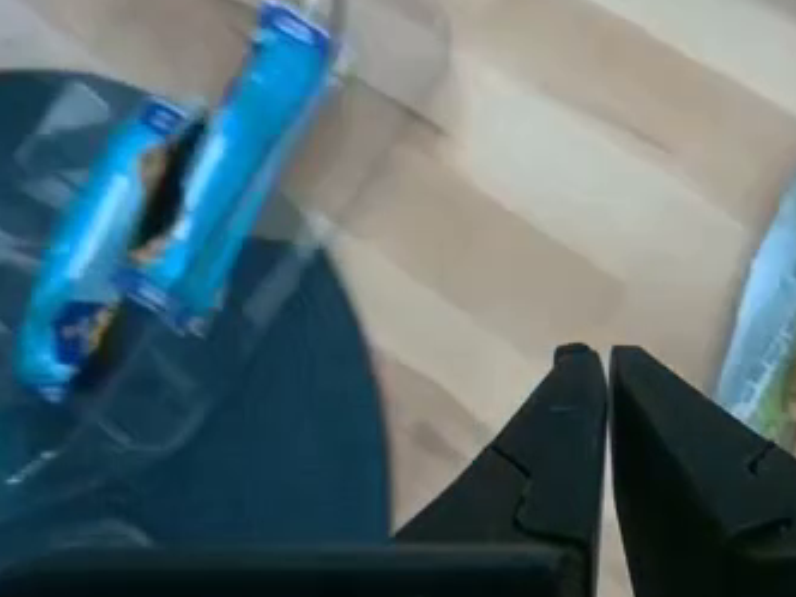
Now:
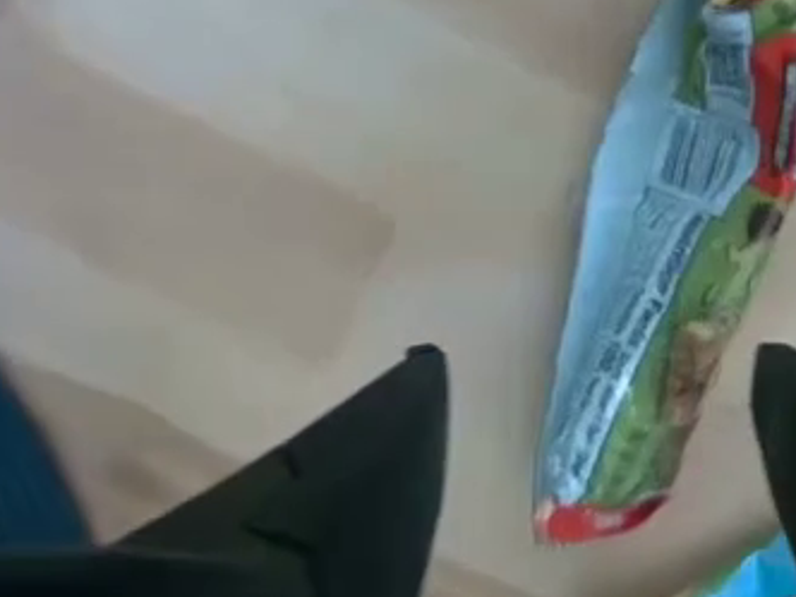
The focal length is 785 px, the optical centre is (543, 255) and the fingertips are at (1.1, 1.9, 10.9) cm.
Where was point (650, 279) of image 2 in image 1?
[782, 326]
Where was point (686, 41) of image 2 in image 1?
out of view
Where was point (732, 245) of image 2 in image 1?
out of view
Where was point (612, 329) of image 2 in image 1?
[757, 354]
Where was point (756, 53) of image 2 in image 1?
out of view
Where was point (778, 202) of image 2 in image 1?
out of view
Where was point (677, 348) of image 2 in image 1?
out of view
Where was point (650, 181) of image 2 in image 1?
[785, 275]
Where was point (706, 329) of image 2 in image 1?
out of view
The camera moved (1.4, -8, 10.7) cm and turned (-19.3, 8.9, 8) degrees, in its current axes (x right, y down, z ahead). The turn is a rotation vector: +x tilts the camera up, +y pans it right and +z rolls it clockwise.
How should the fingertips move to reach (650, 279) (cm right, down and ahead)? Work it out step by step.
Same point in image 1: (782, 326)
Lens distortion: small
Without the rotation = (782, 326) rotated by (19.3, -8.9, -8) degrees = (648, 34)
Disparity in y = 34 − 279 = -245 px
Pixels from centre = 34 − 255 = -221 px
Depth = (focal length × move down − pixels from centre × move ahead) / disparity = (785 × (-8) − (-221) × 10.7) / (-245) = (-6280 − (-2364.7)) / (-245) = -3915.3 / (-245) = 16.0 cm
Right of the camera = (x − centre x) × depth / focal length = (650 − 543) × 16.0 / 785 = 2.2 cm
Down from the camera = (y − centre y) × depth / focal length = (279 − 255) × 16.0 / 785 = 0.5 cm
From the fingertips = (right, down, depth) − fingertips = (2.2, 0.5, 16.0) − (1.1, 1.9, 10.9) = (1.1, -1.4, 5.1) cm
If I closed now, would that point be between the fingertips? no
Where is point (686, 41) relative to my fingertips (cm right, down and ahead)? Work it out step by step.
Same point in image 1: out of view, so can't triangulate
Estimated depth ≈ 15.4 cm
Right of the camera = (x − centre x) × depth / focal length = (686 − 543) × 15.4 / 785 = 2.8 cm
Down from the camera = (y − centre y) × depth / focal length = (41 − 255) × 15.4 / 785 = -4.2 cm
From the fingertips = (right, down, depth) − fingertips = (2.8, -4.2, 15.4) − (1.1, 1.9, 10.9) = (1.7, -6.1, 4.5) cm
If I closed now, would that point be between the fingertips? no
